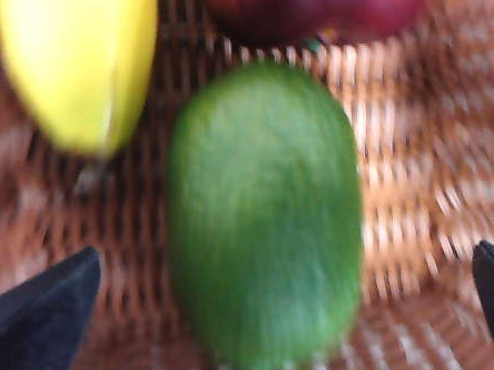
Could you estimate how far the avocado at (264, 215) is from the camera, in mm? about 119 mm
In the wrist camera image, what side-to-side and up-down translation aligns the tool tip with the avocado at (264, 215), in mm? left: 7 mm, then up: 12 mm
